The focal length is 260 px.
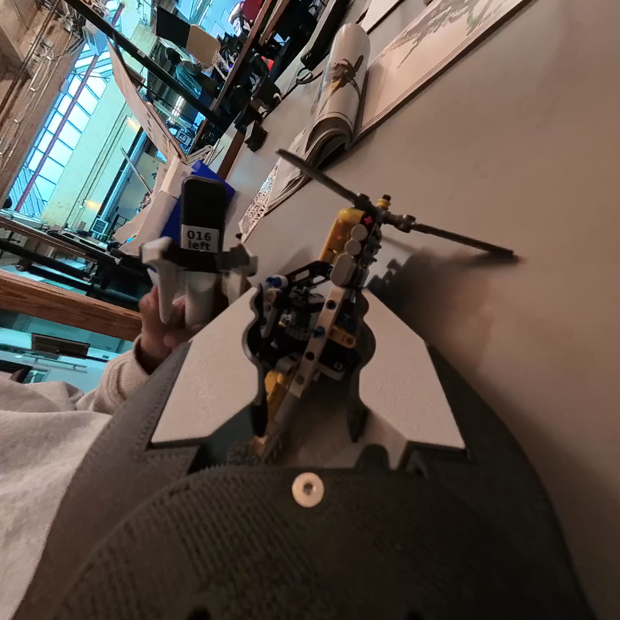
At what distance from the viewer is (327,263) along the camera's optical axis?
142 millimetres

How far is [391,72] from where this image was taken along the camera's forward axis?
269 millimetres

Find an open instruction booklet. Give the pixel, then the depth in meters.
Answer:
[335, 110], 0.261 meters

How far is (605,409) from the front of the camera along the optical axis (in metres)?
0.085

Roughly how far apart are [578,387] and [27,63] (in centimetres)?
742.2

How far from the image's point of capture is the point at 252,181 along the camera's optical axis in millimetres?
564

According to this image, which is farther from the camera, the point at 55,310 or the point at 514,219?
the point at 55,310

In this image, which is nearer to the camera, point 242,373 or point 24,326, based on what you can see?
point 242,373

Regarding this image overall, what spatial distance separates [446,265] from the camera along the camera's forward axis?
0.480 feet

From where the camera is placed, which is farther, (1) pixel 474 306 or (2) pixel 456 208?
(2) pixel 456 208

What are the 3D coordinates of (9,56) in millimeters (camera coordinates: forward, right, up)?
(3976, -4598, 3872)

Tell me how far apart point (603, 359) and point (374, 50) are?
0.420 meters

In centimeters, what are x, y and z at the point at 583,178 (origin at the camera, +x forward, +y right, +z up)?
(11.3, 11.8, 5.7)

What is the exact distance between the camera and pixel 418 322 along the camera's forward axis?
0.146m

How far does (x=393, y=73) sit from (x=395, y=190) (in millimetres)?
161

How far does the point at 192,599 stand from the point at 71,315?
2.157 m

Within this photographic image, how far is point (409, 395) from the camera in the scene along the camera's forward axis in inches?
2.88

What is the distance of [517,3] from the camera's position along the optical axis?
0.569 ft

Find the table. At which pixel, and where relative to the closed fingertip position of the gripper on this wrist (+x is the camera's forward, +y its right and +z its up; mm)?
[503,151], offset (-7, 108, 75)
